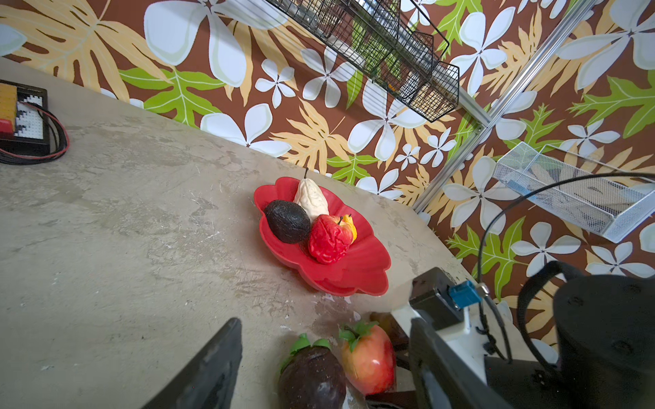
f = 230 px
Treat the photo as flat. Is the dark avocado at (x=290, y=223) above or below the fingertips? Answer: In the photo, the dark avocado at (x=290, y=223) is above the fingertips.
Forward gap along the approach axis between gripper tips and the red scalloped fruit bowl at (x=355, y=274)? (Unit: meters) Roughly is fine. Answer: 0.24 m or so.
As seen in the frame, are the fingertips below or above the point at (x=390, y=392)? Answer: In the frame, the fingertips are above the point at (x=390, y=392).
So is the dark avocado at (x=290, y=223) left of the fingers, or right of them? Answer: The answer is left.
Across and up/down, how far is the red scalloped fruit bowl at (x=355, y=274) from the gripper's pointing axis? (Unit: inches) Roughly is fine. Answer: Move the gripper 2 in right and 8 in down.
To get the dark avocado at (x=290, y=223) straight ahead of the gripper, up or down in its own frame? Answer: To aim directly at the dark avocado at (x=290, y=223), the end effector must shift, in its own frame, down.
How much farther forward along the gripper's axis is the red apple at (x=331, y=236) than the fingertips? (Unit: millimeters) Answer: 233 mm along the approach axis.
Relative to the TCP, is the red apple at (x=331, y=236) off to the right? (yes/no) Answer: Yes.
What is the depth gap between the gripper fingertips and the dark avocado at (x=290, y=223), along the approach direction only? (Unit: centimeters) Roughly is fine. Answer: 24 cm ahead.
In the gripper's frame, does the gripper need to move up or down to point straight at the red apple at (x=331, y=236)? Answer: For pointing at the red apple at (x=331, y=236), the required vertical shift in the tool frame is down.
